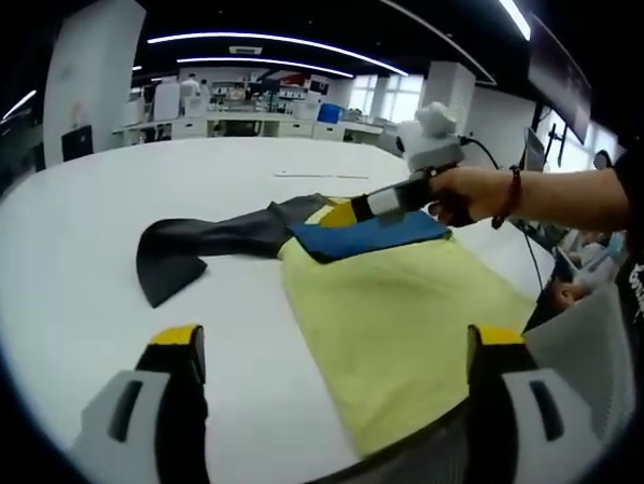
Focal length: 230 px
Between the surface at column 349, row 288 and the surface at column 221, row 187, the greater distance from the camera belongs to the surface at column 221, row 187.
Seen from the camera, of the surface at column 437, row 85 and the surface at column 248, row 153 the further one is the surface at column 437, row 85.
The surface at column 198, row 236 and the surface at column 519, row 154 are 497.2 cm apart.
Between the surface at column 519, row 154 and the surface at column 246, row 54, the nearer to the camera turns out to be the surface at column 519, row 154.
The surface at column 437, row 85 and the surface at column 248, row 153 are 440.3 cm apart.
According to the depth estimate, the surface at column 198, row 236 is 27.4 cm from the camera.
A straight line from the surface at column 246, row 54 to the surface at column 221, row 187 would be 616.1 cm long.
